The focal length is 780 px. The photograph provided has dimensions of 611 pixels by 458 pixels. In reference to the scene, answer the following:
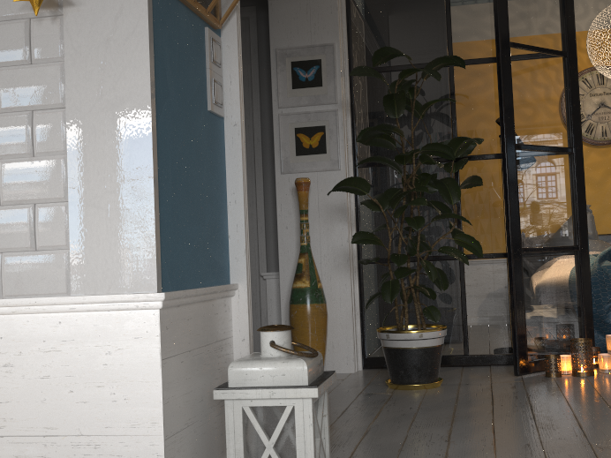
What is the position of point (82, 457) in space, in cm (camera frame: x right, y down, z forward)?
(-56, 57, 200)

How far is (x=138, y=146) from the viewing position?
197cm

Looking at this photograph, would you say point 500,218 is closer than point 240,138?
No

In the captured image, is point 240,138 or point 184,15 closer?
point 184,15

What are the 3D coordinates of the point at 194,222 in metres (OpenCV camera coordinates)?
(-0.31, -0.02, 2.24)

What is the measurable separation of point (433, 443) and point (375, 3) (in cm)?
289

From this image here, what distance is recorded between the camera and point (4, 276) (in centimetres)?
204

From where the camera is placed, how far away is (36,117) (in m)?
2.03

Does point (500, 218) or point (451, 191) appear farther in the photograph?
point (500, 218)

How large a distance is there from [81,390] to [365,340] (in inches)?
111

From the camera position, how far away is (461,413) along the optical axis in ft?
10.5

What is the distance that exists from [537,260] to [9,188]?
291 centimetres

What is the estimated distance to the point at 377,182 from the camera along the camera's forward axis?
15.3 feet

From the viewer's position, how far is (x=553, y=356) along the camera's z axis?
3956mm

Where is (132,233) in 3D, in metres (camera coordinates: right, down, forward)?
(-0.43, 0.01, 1.96)

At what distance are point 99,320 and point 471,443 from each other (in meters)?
1.39

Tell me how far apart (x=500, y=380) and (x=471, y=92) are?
169cm

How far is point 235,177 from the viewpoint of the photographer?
252 centimetres

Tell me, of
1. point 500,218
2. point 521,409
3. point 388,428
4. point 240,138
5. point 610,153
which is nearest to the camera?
point 240,138

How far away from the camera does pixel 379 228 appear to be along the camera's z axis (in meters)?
4.05

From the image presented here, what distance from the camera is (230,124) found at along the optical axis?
99.6 inches

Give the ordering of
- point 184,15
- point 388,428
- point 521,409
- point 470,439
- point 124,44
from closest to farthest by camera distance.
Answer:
point 124,44
point 184,15
point 470,439
point 388,428
point 521,409

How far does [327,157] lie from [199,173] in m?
2.33
